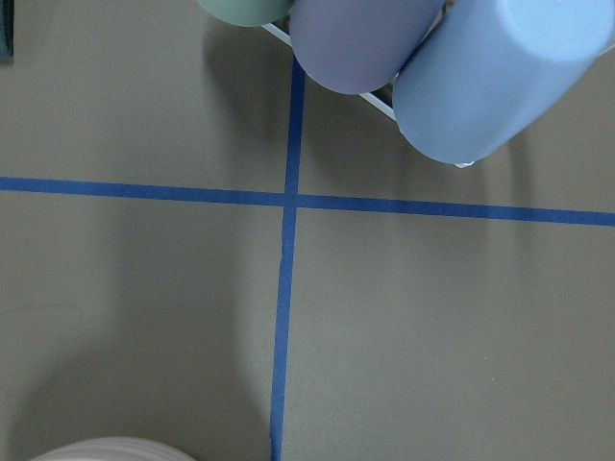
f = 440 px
Q1. Give me the range from the camera to the surface at x=508, y=213. In millimeters, please. A rough figure will do. Digits only.
A1. 339

Q2. Give me the depth of the surface at x=456, y=361. In millimeters, please. A rough figure will do. Digits only.
A2. 341

Q3. Please tell me the depth of the surface at x=373, y=207 as seen from the camera. In millimeters, please. A rough figure will do. Digits only.
A3. 338

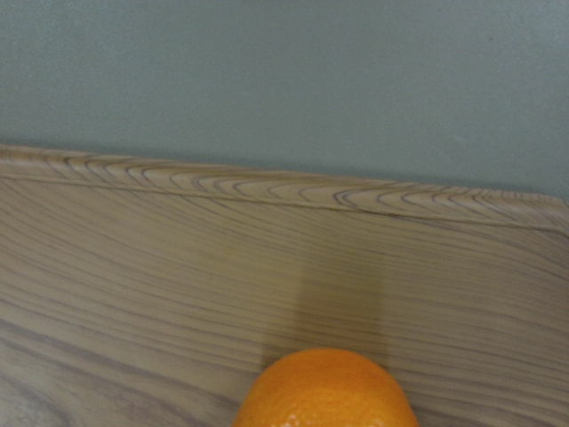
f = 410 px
Q4. Give me the range from the camera to the surface at x=386, y=75. In millimeters, please. A rough figure will do. Digits only.
A4. 183

Q5. Give me the depth of the surface at x=273, y=376. In millimeters, please. A rough figure will do. Digits only.
A5. 142

Q6. Please tell me the depth of the surface at x=54, y=197 as seen from the camera. In millimeters, please. A rough figure will do. Digits only.
A6. 174

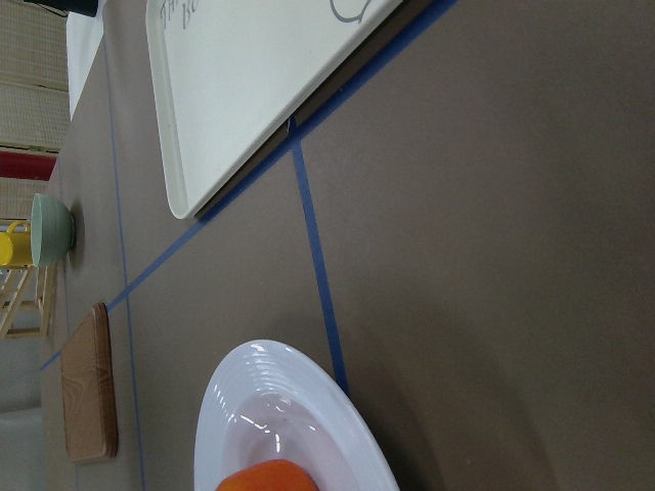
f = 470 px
Q7. Give me the range from the camera to the surface at x=54, y=330. In millimeters, please. A rough figure will do. Digits only.
A7. 1036

Q8. Give me the depth of the surface at x=166, y=381. In millimeters, please. A rough figure will do. Digits only.
A8. 497

Q9. Please tell me the depth of the surface at x=609, y=87 as seen from the camera. In millimeters, please. A rough figure will do. Digits only.
A9. 161

